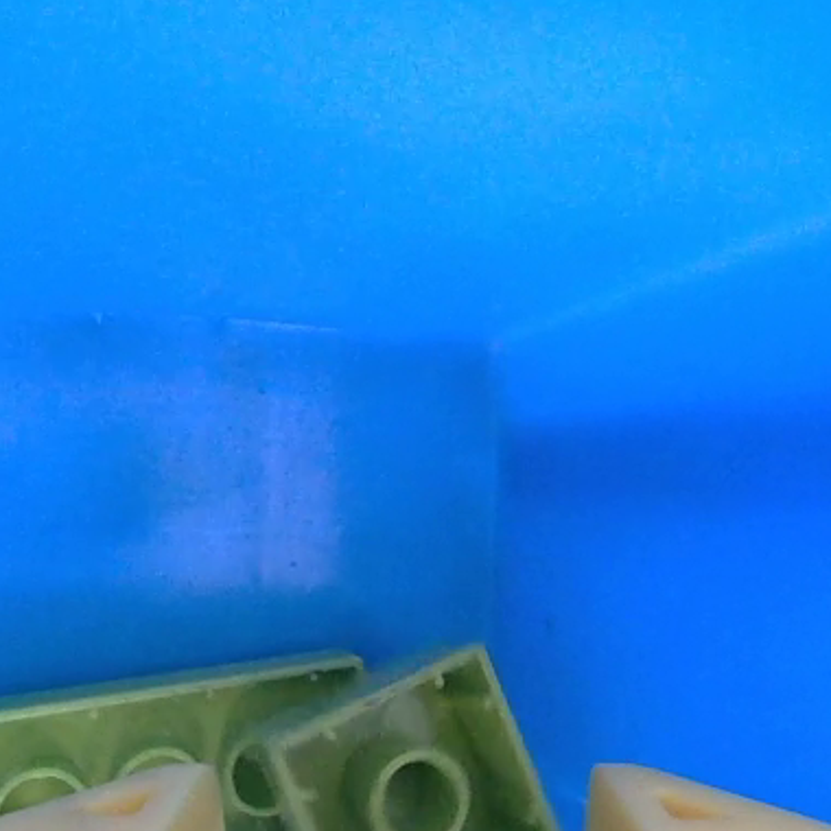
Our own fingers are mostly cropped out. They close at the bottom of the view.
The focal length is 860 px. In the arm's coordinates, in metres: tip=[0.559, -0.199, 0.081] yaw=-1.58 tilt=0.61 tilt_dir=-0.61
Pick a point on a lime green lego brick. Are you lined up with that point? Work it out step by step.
Lime green lego brick: pixel (416, 814)
Going straight down, the gripper lands at: (331, 752)
Error right in the image ≈ 0.012 m
Error up in the image ≈ -0.010 m
Image right, in the arm's axes = (cos(yaw), sin(yaw)) = (cos(-1.58), sin(-1.58)) = (-0.009, -1.000)
Image up, in the arm's axes = (-sin(yaw), cos(yaw)) = (1.000, -0.009)
Move = error right × image right + error up × image up = 0.012 × (-0.009, -1.000) + (-0.010) × (1.000, -0.009) = (-0.010, -0.012) m
Target = tip + move = (0.559, -0.199) + (-0.010, -0.012) = (0.549, -0.211) m
Distance to move = √((-0.010)² + (-0.012)²) = 0.016 m
Lined up (within 0.02 m)? 0.016 < 0.02, so yes
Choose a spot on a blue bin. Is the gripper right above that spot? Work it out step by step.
Blue bin: pixel (602, 322)
Going straight down, the gripper lands at: (331, 752)
Error right in the image ≈ 0.038 m
Error up in the image ≈ 0.060 m
Image right, in the arm's axes = (cos(yaw), sin(yaw)) = (cos(-1.58), sin(-1.58)) = (-0.009, -1.000)
Image up, in the arm's axes = (-sin(yaw), cos(yaw)) = (1.000, -0.009)
Move = error right × image right + error up × image up = 0.038 × (-0.009, -1.000) + 0.060 × (1.000, -0.009) = (0.060, -0.039) m
Target = tip + move = (0.559, -0.199) + (0.060, -0.039) = (0.619, -0.238) m
Distance to move = √(0.060² + (-0.039)²) = 0.072 m
Lined up (within 0.02 m)? 0.072 ≥ 0.02, so no
